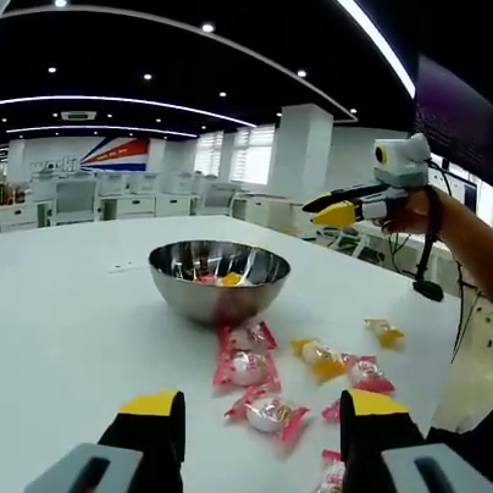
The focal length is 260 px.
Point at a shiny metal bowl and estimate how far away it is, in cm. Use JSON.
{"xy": [177, 265], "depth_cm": 39.5}
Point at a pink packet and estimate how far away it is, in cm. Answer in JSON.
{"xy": [267, 411], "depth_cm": 19.9}
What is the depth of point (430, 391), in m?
0.25
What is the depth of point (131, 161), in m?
5.85
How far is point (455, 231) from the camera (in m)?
0.30
